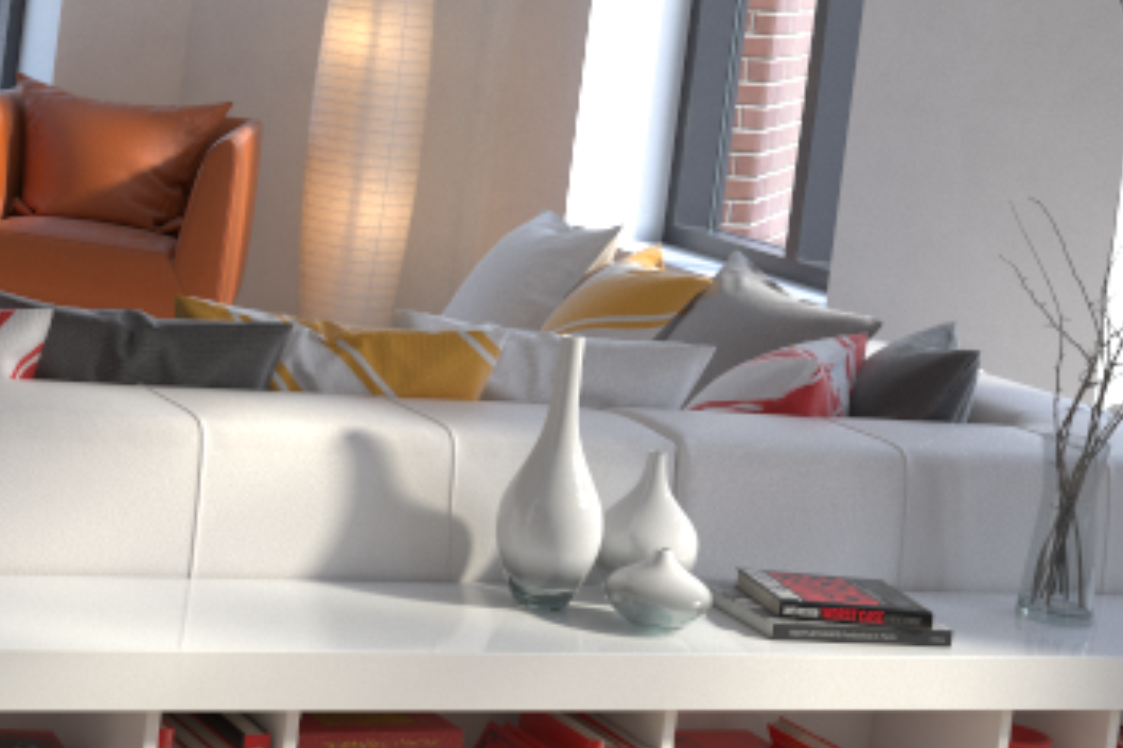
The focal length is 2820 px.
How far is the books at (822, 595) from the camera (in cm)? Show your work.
Opposite edges: (738, 592), (924, 606)
Actual span ≈ 27.9 cm
Span in the image = √((924 - 738)² + (606 - 592)²) = 187 px
Depth = focal length · actual span / span in the image = 2820 · 27.9 / 187 = 420.7 cm
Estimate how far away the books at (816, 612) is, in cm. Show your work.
Opposite edges: (712, 602), (934, 618)
Actual span ≈ 33.5 cm
Span in the image = √((934 - 712)² + (618 - 602)²) = 223 px
Depth = focal length · actual span / span in the image = 2820 · 33.5 / 223 = 423.6 cm
